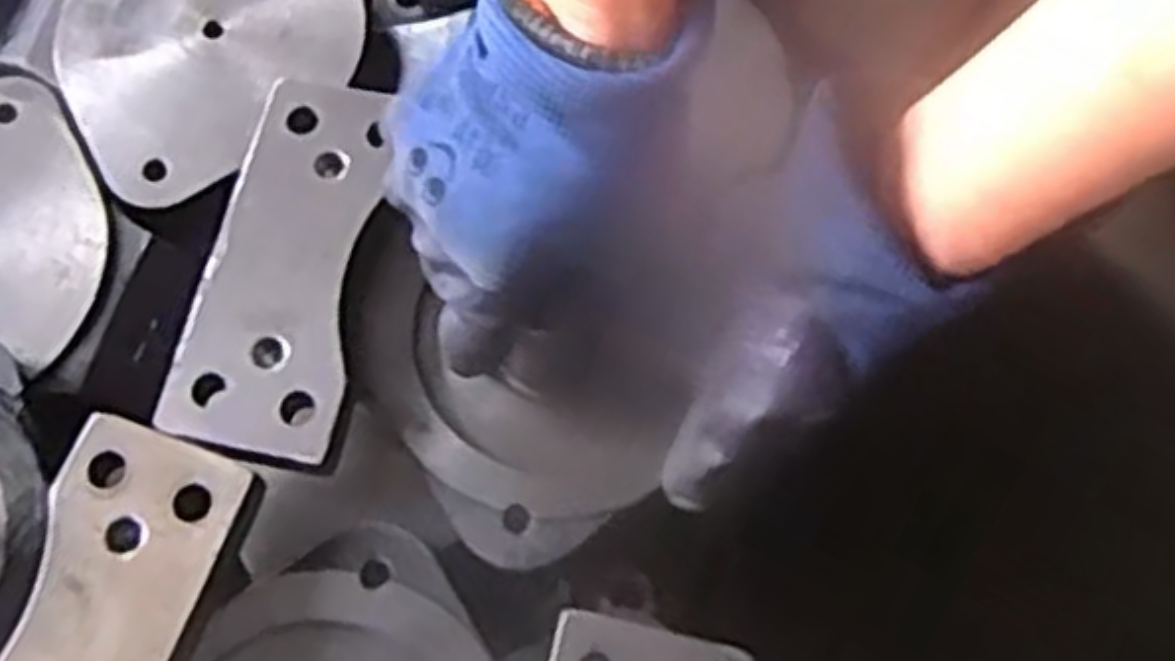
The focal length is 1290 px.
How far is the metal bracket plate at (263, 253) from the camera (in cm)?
46.8
